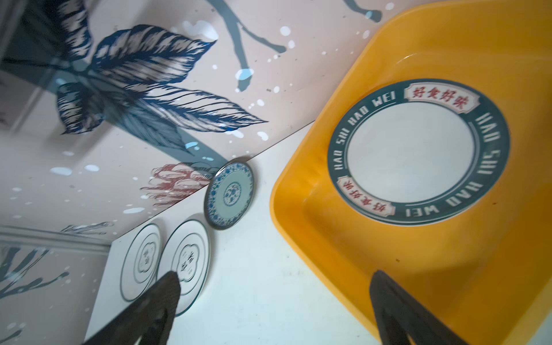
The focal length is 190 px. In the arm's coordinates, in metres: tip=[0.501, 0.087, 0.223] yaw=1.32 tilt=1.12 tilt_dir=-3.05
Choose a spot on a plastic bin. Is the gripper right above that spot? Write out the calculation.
Plastic bin: pixel (328, 254)
Where the gripper would land: (358, 288)
Gap right in the image ~ -0.035 m
Gap up in the image ~ 0.039 m
Image right, in the arm's axes = (cos(yaw), sin(yaw)) = (cos(1.32), sin(1.32)) = (0.248, 0.969)
Image up, in the arm's axes = (-sin(yaw), cos(yaw)) = (-0.969, 0.248)
Move = gap right * image right + gap up * image up = -0.035 * (0.248, 0.969) + 0.039 * (-0.969, 0.248) = (-0.046, -0.024) m
Goal = tip + move = (0.501, 0.087) + (-0.046, -0.024) = (0.455, 0.063) m
Distance to move = sqrt((-0.046)**2 + (-0.024)**2) = 0.052 m
Lined up (within 0.02 m)? 0.052 >= 0.02, so no
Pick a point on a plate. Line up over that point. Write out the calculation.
Plate: pixel (412, 152)
Where the gripper would land: (358, 288)
Gap right in the image ~ 0.092 m
Gap up in the image ~ 0.129 m
Image right, in the arm's axes = (cos(yaw), sin(yaw)) = (cos(1.32), sin(1.32)) = (0.248, 0.969)
Image up, in the arm's axes = (-sin(yaw), cos(yaw)) = (-0.969, 0.248)
Move = gap right * image right + gap up * image up = 0.092 * (0.248, 0.969) + 0.129 * (-0.969, 0.248) = (-0.102, 0.121) m
Goal = tip + move = (0.501, 0.087) + (-0.102, 0.121) = (0.399, 0.208) m
Distance to move = sqrt((-0.102)**2 + 0.121**2) = 0.158 m
Lined up already (within 0.02 m)? 0.158 >= 0.02, so no
